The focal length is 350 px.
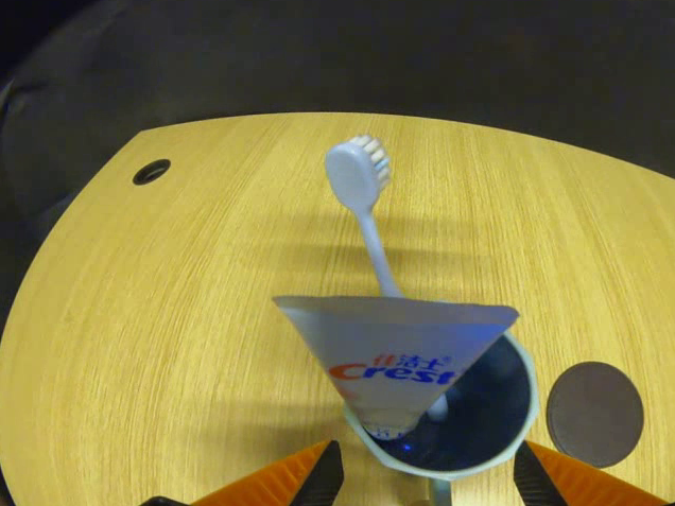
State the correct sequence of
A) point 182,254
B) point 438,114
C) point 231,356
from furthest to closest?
point 438,114 → point 182,254 → point 231,356

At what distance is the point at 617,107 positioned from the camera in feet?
1.037

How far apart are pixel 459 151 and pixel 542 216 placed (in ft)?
0.505

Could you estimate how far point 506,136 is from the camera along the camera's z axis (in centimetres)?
42.7

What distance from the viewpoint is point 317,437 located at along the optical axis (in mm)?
190

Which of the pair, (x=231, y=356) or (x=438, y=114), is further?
(x=438, y=114)

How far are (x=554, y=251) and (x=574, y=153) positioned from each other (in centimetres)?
25.1

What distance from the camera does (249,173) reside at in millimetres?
406

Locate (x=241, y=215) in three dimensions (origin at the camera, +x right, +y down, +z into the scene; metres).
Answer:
(-0.101, -0.046, 0.346)

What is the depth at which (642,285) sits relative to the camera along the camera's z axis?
0.236 metres

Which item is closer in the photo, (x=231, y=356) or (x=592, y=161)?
(x=231, y=356)

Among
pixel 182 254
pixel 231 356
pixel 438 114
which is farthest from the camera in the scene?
pixel 438 114

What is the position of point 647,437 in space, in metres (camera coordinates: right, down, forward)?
(0.235, 0.158, 0.140)

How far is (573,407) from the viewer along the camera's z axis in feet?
0.579

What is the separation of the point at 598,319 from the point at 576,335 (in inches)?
1.25

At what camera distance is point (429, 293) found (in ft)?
0.857

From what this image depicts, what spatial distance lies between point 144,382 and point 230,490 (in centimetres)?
18.8

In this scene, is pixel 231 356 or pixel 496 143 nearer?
pixel 231 356

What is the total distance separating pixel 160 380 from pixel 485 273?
0.965 feet

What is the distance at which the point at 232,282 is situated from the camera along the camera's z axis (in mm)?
282

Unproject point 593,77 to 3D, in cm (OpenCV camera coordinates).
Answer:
(30.8, -29.2, 30.1)

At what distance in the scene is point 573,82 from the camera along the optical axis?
322 millimetres

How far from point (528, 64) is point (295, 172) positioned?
335 mm
